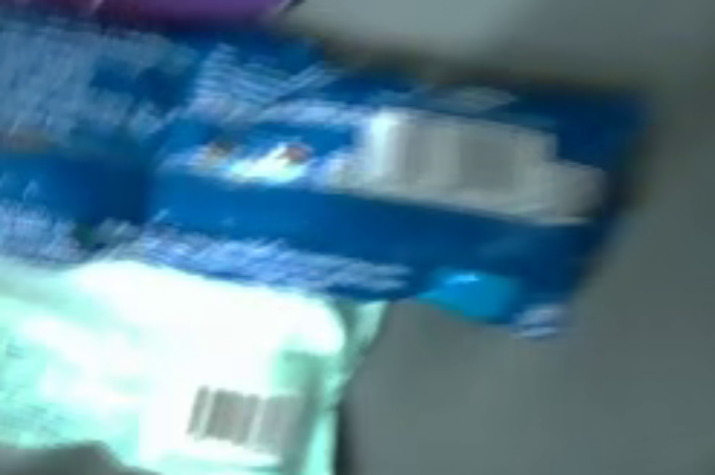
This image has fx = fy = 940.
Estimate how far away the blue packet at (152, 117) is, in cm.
18.6
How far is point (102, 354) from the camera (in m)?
0.200
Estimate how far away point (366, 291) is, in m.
0.194
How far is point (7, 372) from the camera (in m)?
0.199
